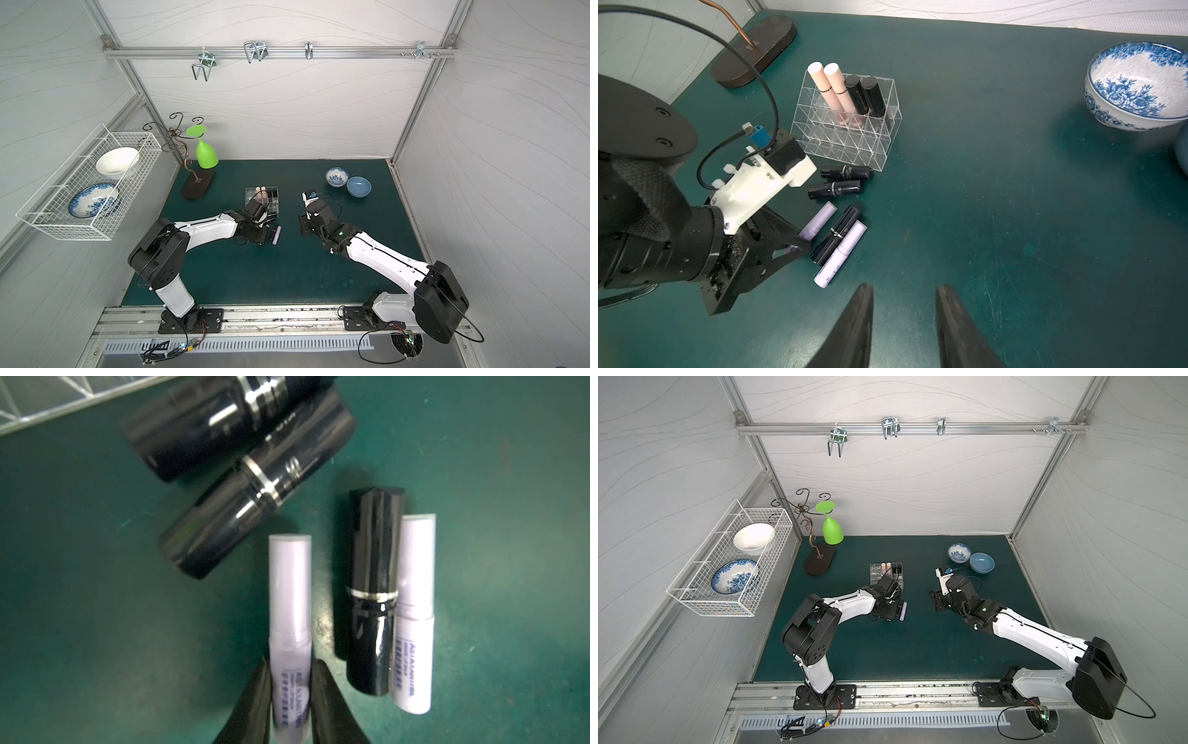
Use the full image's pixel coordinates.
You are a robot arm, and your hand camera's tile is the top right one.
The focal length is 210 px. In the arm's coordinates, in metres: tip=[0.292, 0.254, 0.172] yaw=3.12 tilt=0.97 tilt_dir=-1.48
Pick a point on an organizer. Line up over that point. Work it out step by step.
Organizer: at (847, 149)
Where the gripper would land: (922, 299)
Error right in the picture ≈ -0.112 m
Error up in the picture ≈ 0.199 m
Picture right, in the arm's axes = (cos(yaw), sin(yaw)) = (cos(3.12), sin(3.12)) = (-1.000, 0.022)
Picture up, in the arm's axes = (-sin(yaw), cos(yaw)) = (-0.022, -1.000)
Move = error right * picture right + error up * picture up = -0.112 * (-1.000, 0.022) + 0.199 * (-0.022, -1.000) = (0.108, -0.201) m
Target = tip + move = (0.292, 0.254) + (0.108, -0.201) = (0.400, 0.053) m
Length of the move = sqrt(0.108^2 + (-0.201)^2) = 0.228 m
Lined up before the move (within 0.02 m)? 0.228 >= 0.02, so no
